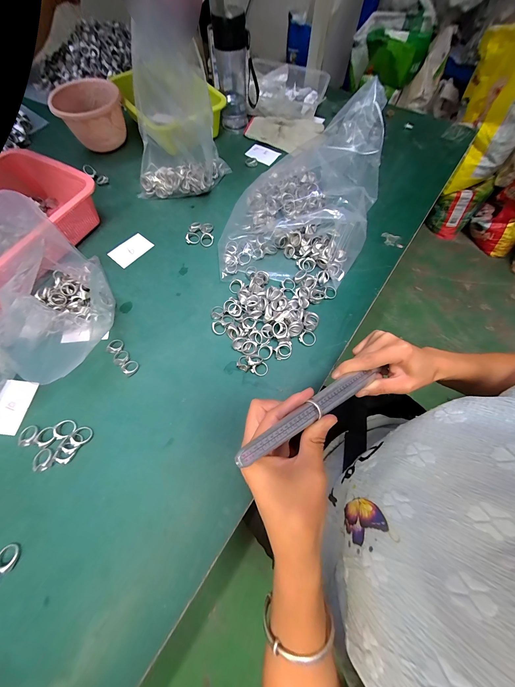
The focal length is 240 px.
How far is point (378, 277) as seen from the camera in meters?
0.438

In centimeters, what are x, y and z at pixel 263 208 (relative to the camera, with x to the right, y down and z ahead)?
(1.2, -27.0, 48.0)

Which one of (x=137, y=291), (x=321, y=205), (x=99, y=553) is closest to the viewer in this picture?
(x=99, y=553)

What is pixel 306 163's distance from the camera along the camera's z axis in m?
0.486

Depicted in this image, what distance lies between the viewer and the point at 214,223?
0.497 meters

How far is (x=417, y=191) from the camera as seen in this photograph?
1.758 feet

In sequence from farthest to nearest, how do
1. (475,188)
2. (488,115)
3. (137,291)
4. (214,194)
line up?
1. (475,188)
2. (488,115)
3. (214,194)
4. (137,291)

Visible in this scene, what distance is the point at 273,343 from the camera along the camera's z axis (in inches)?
15.18

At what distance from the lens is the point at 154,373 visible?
369mm

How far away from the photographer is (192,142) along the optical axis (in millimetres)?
450

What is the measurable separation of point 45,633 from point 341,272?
0.604 m

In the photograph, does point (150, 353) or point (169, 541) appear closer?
point (169, 541)

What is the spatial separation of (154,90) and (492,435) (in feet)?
2.077

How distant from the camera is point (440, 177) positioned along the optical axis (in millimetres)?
550

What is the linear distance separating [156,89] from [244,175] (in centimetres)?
22.9

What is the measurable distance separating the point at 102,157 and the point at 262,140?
1.330ft

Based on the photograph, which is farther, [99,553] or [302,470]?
[99,553]

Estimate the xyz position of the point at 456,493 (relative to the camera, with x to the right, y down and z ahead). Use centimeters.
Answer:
(15.2, 11.5, 18.4)

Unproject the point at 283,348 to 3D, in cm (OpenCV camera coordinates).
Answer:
(4.1, 0.8, 38.2)

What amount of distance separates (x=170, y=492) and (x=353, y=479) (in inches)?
8.94

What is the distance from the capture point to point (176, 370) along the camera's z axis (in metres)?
0.371

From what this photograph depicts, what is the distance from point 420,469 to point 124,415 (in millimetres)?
360

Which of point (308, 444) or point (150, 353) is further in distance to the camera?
point (150, 353)
